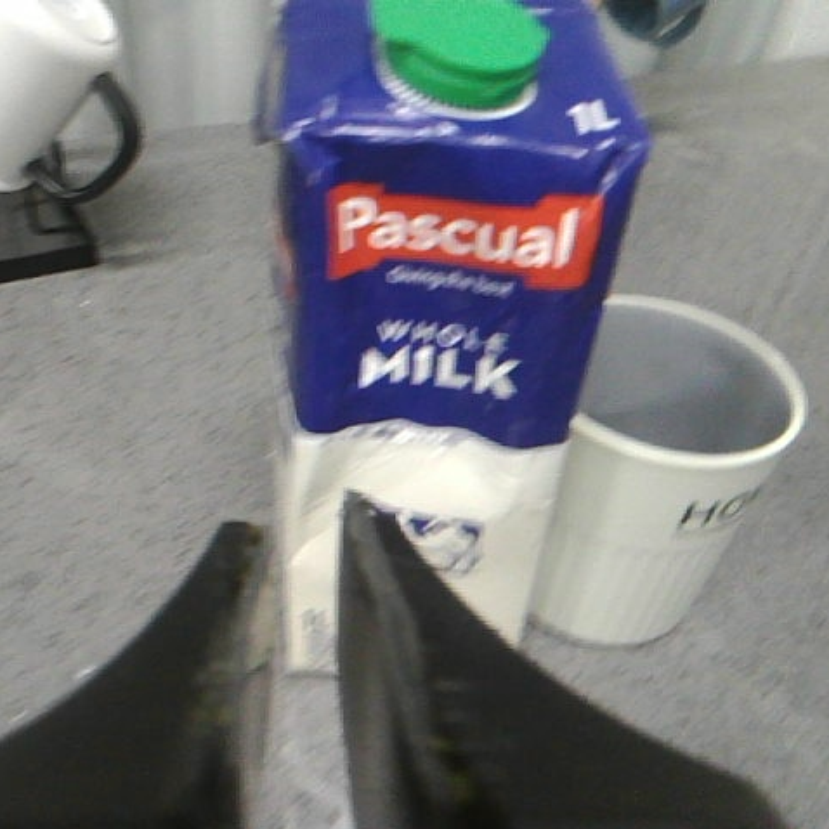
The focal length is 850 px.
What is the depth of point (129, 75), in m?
0.592
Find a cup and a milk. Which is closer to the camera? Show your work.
Cup: pixel (666, 488), depth ≈ 23.5 cm
Milk: pixel (458, 313), depth ≈ 18.8 cm
Depths: 18.8 < 23.5
Answer: milk
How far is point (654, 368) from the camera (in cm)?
29.2
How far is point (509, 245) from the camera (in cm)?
17.8
